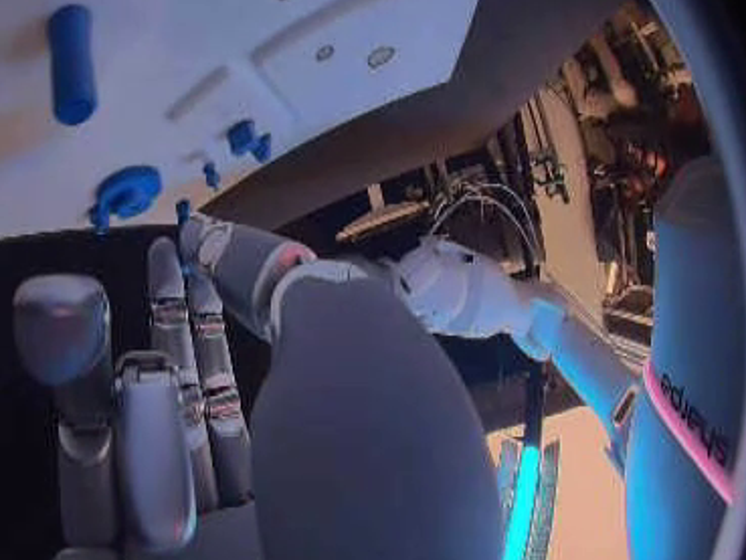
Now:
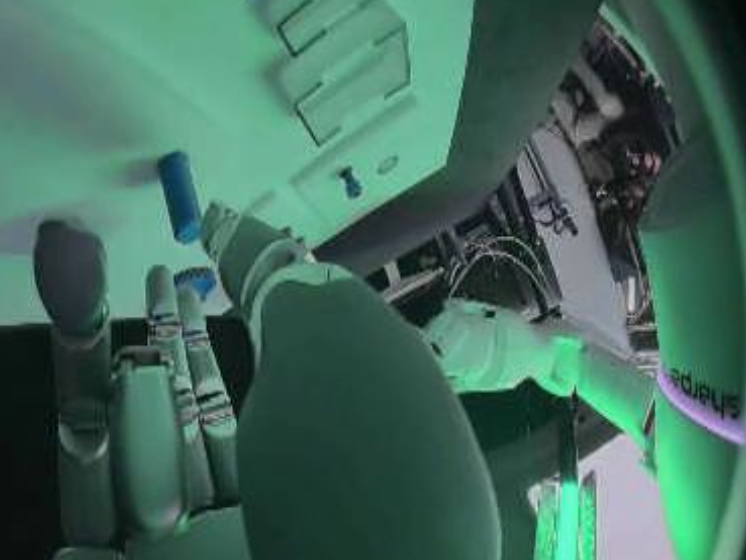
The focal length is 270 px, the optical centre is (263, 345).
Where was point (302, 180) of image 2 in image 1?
[265, 57]
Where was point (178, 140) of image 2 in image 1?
out of view
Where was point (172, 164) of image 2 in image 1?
[65, 21]
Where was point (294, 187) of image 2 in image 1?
[254, 64]
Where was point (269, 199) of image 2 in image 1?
[221, 77]
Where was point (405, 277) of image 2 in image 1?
[388, 205]
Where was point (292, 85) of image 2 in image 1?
out of view
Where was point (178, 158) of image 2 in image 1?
[75, 13]
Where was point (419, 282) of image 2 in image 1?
[402, 211]
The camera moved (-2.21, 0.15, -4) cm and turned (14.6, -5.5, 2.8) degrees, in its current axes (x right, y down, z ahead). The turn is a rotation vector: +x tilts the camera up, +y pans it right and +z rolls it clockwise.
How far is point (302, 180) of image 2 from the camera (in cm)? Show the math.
Match in image 1: (265, 57)
Lens distortion: too large to triangulate
Depth by eye: about 20.0 cm
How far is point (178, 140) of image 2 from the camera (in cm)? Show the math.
Match in image 1: out of view, so can't triangulate
Depth by eye: about 12.5 cm
